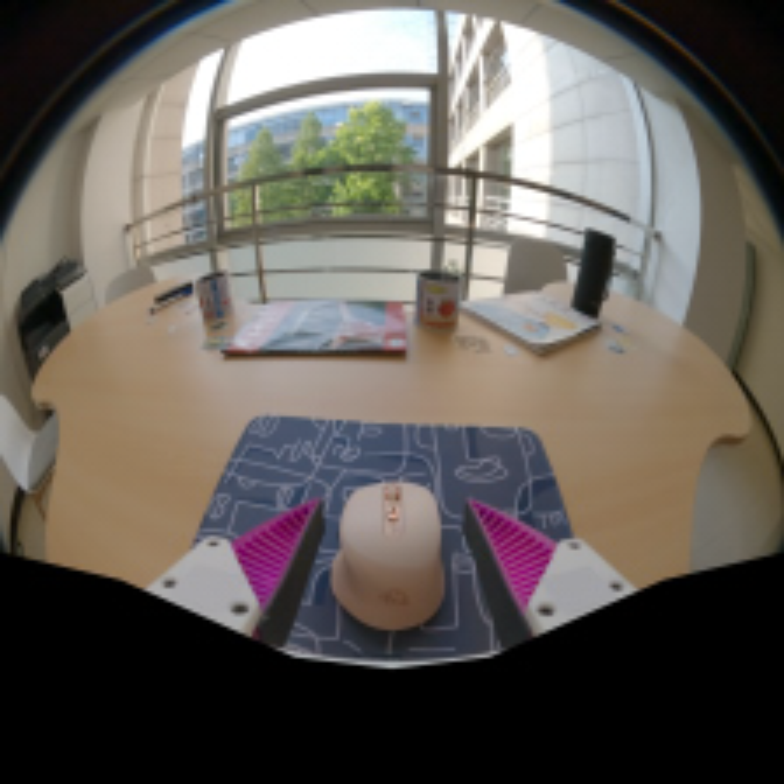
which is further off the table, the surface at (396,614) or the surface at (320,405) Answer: surface at (396,614)
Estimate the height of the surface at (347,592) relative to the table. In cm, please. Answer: 2.4
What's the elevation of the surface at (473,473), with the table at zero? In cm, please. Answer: 0.0
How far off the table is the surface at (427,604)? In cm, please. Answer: 2.5
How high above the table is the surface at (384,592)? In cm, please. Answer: 4.0
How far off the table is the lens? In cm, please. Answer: 21.3
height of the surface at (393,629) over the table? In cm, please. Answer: 1.7
